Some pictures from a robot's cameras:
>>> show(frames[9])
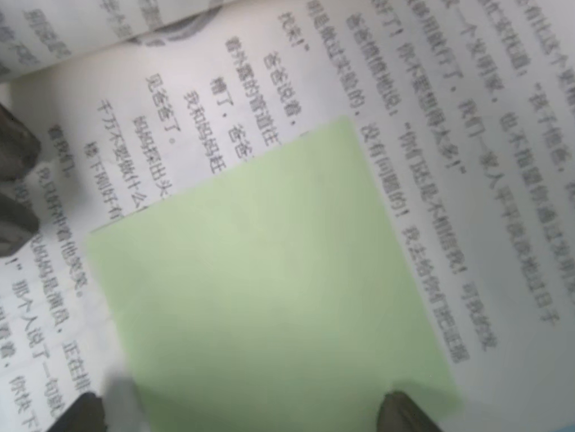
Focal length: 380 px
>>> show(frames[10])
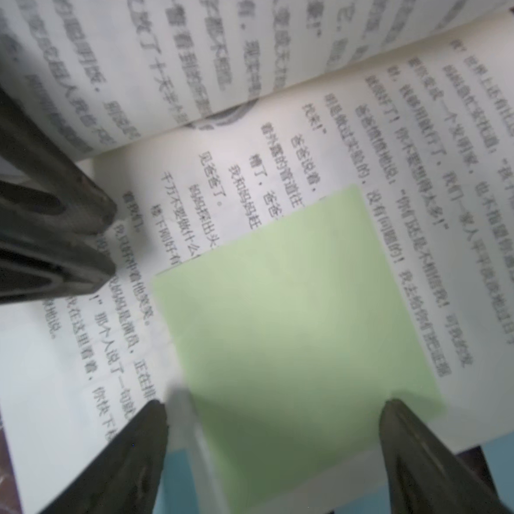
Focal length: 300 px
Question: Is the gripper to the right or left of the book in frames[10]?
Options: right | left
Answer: left

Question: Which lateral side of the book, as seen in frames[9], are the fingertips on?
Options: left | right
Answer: left

